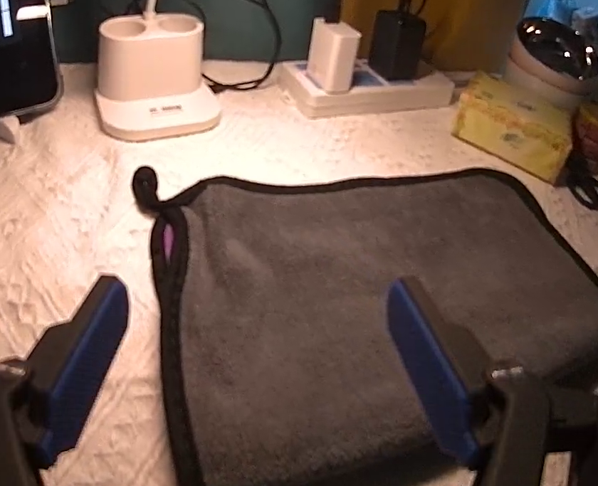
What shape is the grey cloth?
Roughly rectangular

Given the spot at (434,451) and the spot at (13,228), return the one closer to the camera.
spot at (434,451)

Work out how much farther the grey towel near (371,282) lies from the camera than the spot at (347,393) does. [centimeters] Digits only.
5.9

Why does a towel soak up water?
Its fibres draw water into the tiny gaps between them by capillary action.

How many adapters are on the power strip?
Two

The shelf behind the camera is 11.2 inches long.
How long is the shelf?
The shelf is 11.2 inches long.

Determine whether the spot at (495,133) or the spot at (441,364) is closer to the camera.
spot at (441,364)

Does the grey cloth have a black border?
Yes, it does

